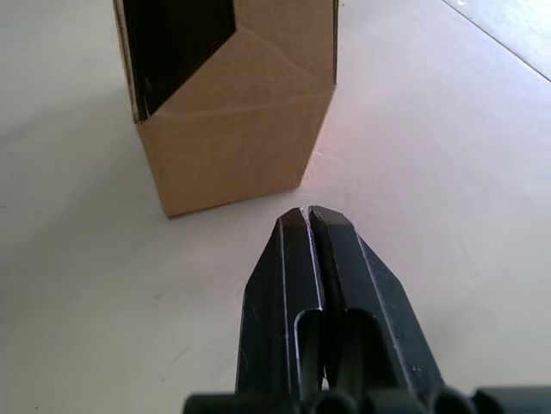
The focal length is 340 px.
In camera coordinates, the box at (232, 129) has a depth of 4.5 inches.
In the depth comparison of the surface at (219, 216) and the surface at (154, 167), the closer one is the surface at (154, 167).
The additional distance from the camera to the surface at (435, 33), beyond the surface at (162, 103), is 4.8 inches.
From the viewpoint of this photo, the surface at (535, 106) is 7.3 inches away.
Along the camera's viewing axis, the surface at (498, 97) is 7.5 inches out.
